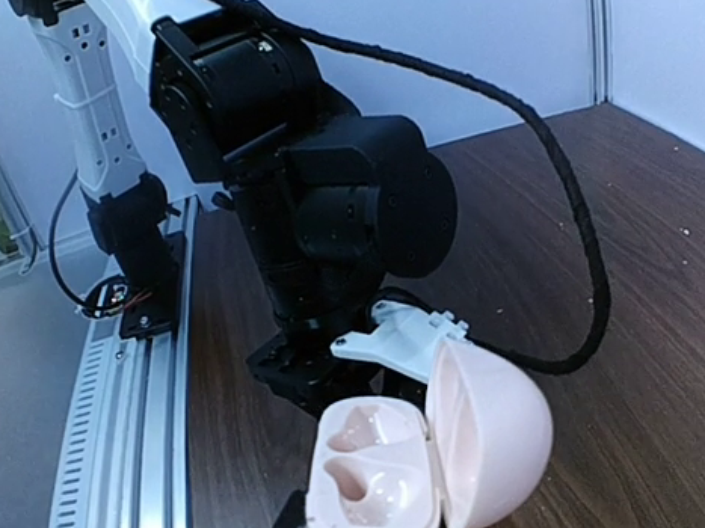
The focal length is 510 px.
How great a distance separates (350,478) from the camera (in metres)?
0.081

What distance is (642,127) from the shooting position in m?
0.680

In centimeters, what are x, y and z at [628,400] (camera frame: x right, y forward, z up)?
(20.4, 33.4, -10.4)

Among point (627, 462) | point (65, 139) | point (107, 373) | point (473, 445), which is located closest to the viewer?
point (473, 445)

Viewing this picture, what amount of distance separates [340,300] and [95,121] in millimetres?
305

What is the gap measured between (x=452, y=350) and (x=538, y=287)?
39.8 centimetres

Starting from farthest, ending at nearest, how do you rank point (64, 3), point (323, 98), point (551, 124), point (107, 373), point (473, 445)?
1. point (551, 124)
2. point (107, 373)
3. point (64, 3)
4. point (323, 98)
5. point (473, 445)

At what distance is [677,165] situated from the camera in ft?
1.888

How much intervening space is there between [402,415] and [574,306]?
38.1 centimetres

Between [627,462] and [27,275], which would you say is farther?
[27,275]

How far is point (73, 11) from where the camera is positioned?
13.42 inches

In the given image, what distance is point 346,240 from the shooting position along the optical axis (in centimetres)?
22.2

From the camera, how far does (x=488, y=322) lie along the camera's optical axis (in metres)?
0.435

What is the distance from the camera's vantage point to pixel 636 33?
26.57 inches

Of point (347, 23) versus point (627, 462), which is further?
point (347, 23)

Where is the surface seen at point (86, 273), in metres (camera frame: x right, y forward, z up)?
(-0.367, 0.645, -0.016)

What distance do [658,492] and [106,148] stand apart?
21.03 inches

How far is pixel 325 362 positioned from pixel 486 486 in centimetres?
22.8

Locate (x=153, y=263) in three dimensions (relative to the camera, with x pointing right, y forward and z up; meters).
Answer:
(-0.224, 0.549, 0.000)

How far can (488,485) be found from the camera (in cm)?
6.6

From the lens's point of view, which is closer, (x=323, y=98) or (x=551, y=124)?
(x=323, y=98)

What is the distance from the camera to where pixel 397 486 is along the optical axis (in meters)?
0.076

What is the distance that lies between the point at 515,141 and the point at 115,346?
595mm
